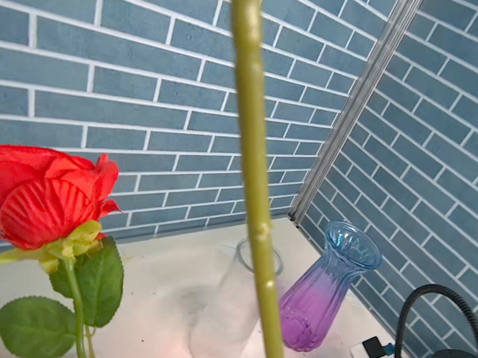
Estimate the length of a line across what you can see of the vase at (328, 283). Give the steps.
Real size ≈ 23.3 cm
Opposite edges: (288, 347), (362, 231)
Size in pixels = √((362 − 288)² + (347 − 231)²) = 138 px
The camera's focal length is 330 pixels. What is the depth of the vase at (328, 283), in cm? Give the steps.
Distance from the camera = focal length × real size ÷ size in pixels = 330 × 23.3 ÷ 138 = 55.7 cm
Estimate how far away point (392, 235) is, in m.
0.787
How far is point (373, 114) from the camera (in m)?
0.784
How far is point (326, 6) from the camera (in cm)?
58.5
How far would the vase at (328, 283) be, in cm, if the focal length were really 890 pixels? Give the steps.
Distance from the camera = focal length × real size ÷ size in pixels = 890 × 23.3 ÷ 138 = 150.3 cm
